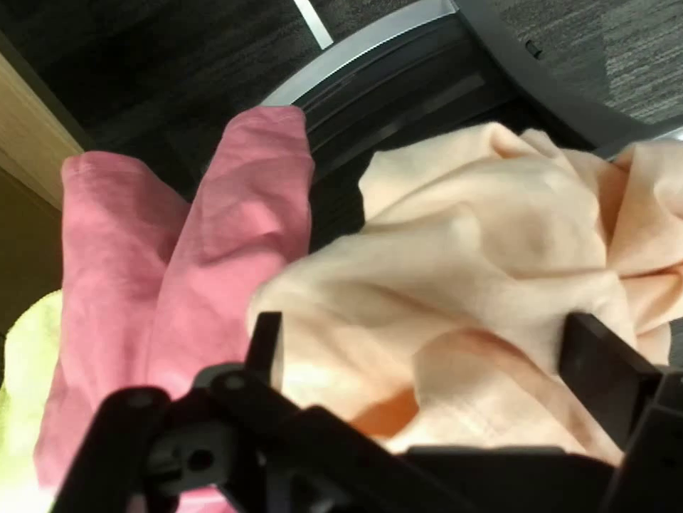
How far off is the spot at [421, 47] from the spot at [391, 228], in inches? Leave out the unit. 22.4
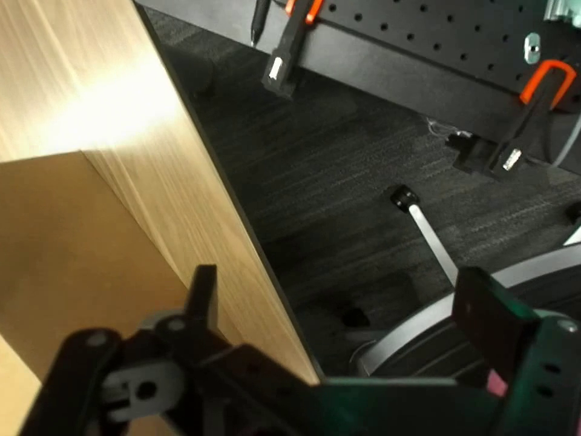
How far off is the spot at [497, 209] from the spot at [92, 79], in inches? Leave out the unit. 41.7
